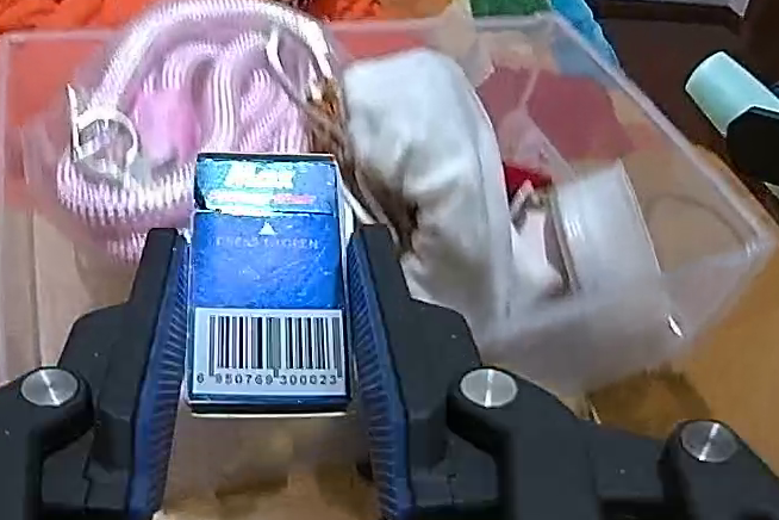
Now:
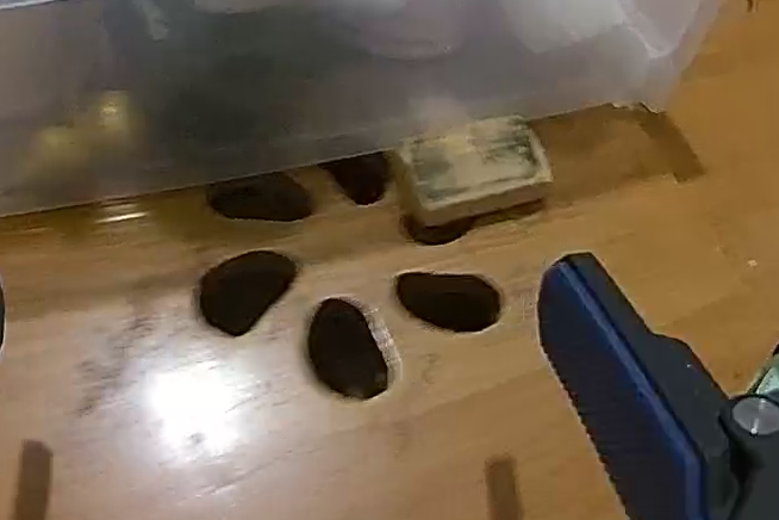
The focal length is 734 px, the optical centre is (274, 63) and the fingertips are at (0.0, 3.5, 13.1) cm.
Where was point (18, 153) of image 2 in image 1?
[234, 446]
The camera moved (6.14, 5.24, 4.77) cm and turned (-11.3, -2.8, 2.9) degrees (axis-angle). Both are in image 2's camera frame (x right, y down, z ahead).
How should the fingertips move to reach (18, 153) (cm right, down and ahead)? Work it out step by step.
In image 1: (234, 446)
Lens distortion: noticeable, but triangulation still works here
Corrected for the turn = (234, 446) rotated by (11.3, 2.8, -2.9) degrees = (286, 277)
Shift in x = 286 - 18 = 268 px
Pixels from centre = 286 - 274 = 12 px
Depth = (focal length * move right - pixels from centre * move ahead) / shift = (734 * 6.14 - 12 * 4.77) / 268 = (4506.76 - 57.24) / 268 = 4449.52 / 268 = 16.6 cm
Right of the camera: about -6.1 cm
Down from the camera: about 2.1 cm
Offset = (right, down, depth) - fingertips = (-6.1, 2.1, 16.6) - (0.0, 3.5, 13.1) = (-6.1, -1.4, 3.5) cm
Between the fingers? no
